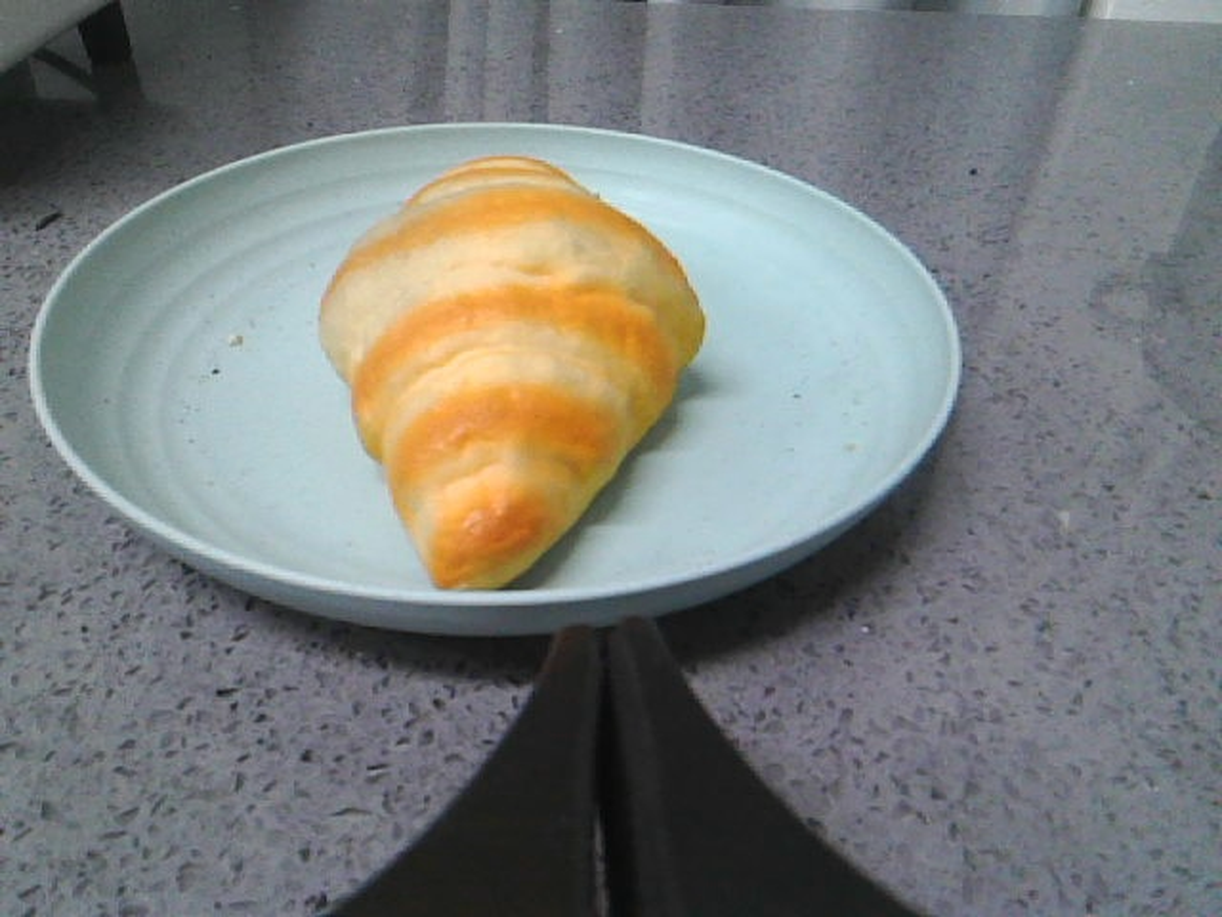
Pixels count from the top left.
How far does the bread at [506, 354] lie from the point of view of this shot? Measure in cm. 17.6 cm
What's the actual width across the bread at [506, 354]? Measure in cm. 7.5 cm
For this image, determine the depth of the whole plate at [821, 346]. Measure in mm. 243 mm
